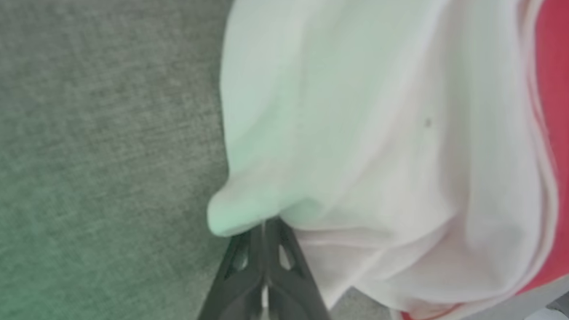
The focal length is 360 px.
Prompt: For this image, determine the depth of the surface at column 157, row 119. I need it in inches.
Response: about 2.6 inches

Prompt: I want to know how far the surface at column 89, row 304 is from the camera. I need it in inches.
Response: about 2.9 inches

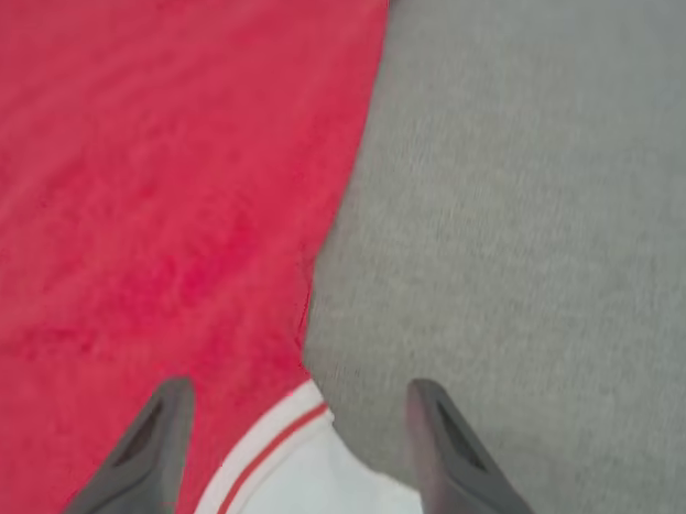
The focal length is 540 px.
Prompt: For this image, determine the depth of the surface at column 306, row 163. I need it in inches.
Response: about 10.4 inches

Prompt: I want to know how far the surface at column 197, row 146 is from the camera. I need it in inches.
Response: about 10.7 inches

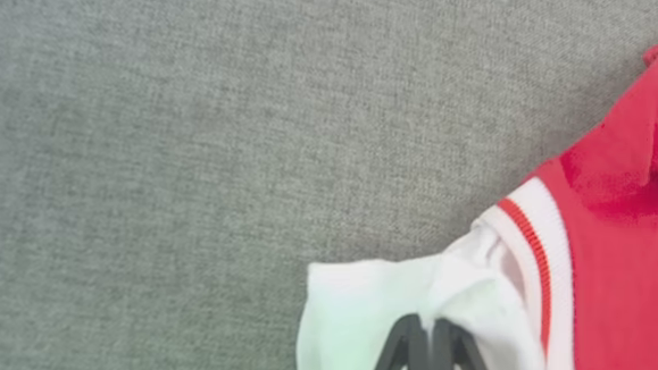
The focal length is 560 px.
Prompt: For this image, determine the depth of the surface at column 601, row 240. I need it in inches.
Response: about 5.5 inches

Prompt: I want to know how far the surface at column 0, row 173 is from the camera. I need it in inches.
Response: about 5.3 inches

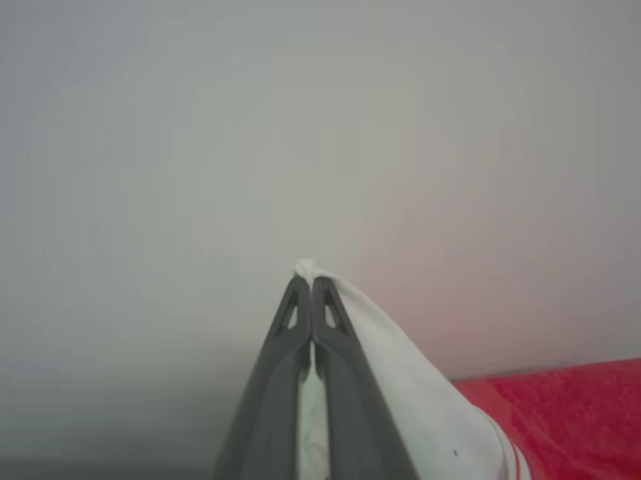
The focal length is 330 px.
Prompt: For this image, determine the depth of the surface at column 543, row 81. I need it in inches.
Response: about 11.0 inches

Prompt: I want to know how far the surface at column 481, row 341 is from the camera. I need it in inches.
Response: about 12.8 inches

